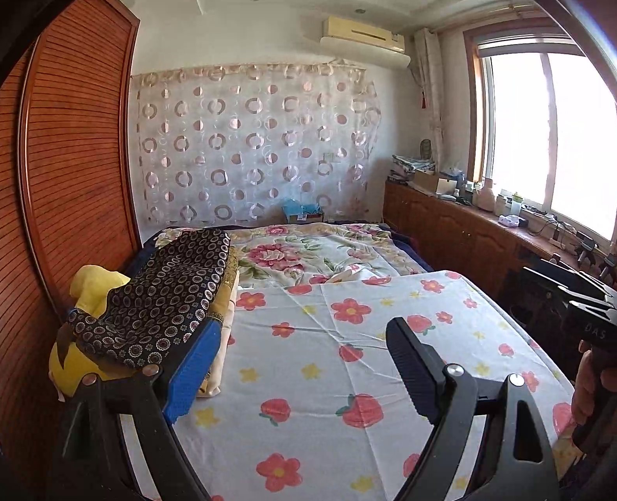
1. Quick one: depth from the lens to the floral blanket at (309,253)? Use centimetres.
120.3 centimetres.
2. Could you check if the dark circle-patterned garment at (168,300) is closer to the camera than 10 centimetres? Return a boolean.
False
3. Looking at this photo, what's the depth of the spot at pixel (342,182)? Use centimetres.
214.6 centimetres.
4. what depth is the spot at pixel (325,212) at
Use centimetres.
222.3 centimetres.
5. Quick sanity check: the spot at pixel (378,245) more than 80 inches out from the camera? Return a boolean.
False
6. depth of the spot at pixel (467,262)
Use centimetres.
134.2 centimetres.
